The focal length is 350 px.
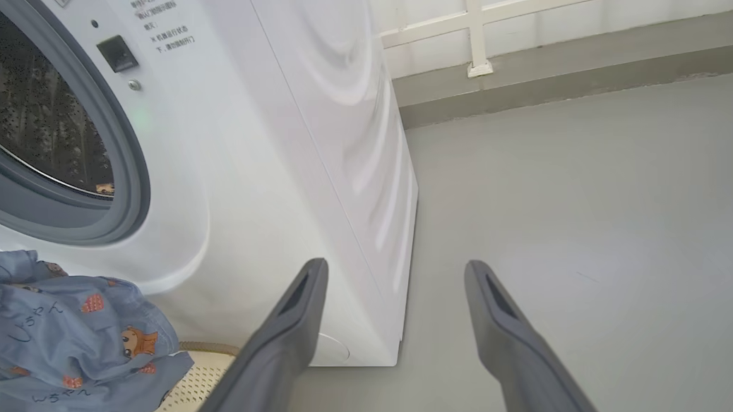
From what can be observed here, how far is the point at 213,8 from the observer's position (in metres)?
0.21

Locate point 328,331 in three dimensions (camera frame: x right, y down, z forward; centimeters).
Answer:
(-4.4, 14.7, 40.8)

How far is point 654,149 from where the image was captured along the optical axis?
1.989 ft

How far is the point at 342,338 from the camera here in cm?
41.6

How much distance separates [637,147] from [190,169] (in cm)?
74.4

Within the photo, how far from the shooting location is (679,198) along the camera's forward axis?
508 millimetres

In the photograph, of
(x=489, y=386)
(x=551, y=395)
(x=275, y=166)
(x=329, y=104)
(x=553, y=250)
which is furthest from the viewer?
(x=553, y=250)

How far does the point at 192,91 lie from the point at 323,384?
41.1 cm

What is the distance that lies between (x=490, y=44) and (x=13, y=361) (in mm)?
1084

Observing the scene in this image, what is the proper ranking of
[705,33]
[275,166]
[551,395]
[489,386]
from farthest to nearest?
[705,33]
[489,386]
[275,166]
[551,395]

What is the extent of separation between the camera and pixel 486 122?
0.87m

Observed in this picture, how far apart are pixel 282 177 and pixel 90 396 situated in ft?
0.89

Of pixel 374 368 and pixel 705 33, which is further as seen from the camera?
pixel 705 33

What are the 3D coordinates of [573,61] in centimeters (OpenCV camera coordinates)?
(51.2, -35.7, 82.3)

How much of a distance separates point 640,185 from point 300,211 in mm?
585

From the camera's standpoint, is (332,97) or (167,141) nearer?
(167,141)

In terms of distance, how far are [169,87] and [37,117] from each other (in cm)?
43.6

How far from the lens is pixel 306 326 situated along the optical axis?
83 mm

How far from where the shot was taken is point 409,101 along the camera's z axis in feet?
2.99

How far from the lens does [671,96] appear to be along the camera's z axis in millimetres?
704

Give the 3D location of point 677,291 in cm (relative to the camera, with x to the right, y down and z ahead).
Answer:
(39.5, 10.9, 40.6)

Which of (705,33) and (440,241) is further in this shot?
(705,33)

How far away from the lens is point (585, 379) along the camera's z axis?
37.2cm
